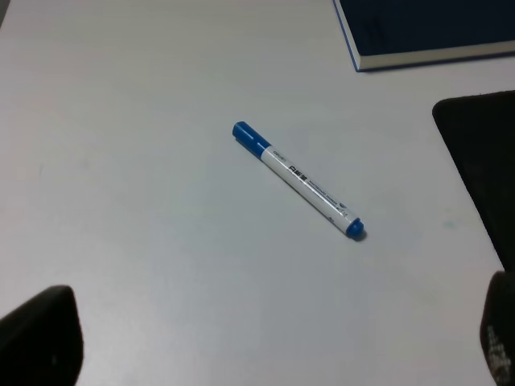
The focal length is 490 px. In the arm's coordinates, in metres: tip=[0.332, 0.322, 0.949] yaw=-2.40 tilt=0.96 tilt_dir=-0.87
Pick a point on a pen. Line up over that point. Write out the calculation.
Pen: at (310, 189)
Going straight down, the gripper lands: below the picture
Gap right in the picture: about 0.048 m
Gap up in the picture: about 0.163 m
Picture right, in the arm's axes = (cos(yaw), sin(yaw)) = (cos(-2.40), sin(-2.40)) = (-0.737, -0.675)
Picture up, in the arm's axes = (-sin(yaw), cos(yaw)) = (0.675, -0.737)
Move = gap right * picture right + gap up * picture up = 0.048 * (-0.737, -0.675) + 0.163 * (0.675, -0.737) = (0.075, -0.153) m
Target = tip + move = (0.332, 0.322) + (0.075, -0.153) = (0.407, 0.169) m
Distance to move = sqrt(0.075^2 + (-0.153)^2) = 0.170 m
Lined up before moving (within 0.02 m)? 0.170 >= 0.02, so no
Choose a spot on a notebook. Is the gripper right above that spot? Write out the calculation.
Notebook: at (389, 34)
Going straight down, the gripper lands: below the picture
Gap right in the picture: about 0.135 m
Gap up in the picture: about 0.341 m
Picture right, in the arm's axes = (cos(yaw), sin(yaw)) = (cos(-2.40), sin(-2.40)) = (-0.737, -0.675)
Picture up, in the arm's axes = (-sin(yaw), cos(yaw)) = (0.675, -0.737)
Move = gap right * picture right + gap up * picture up = 0.135 * (-0.737, -0.675) + 0.341 * (0.675, -0.737) = (0.131, -0.342) m
Target = tip + move = (0.332, 0.322) + (0.131, -0.342) = (0.463, -0.020) m
Distance to move = sqrt(0.131^2 + (-0.342)^2) = 0.366 m
Lined up (within 0.02 m)? 0.366 >= 0.02, so no
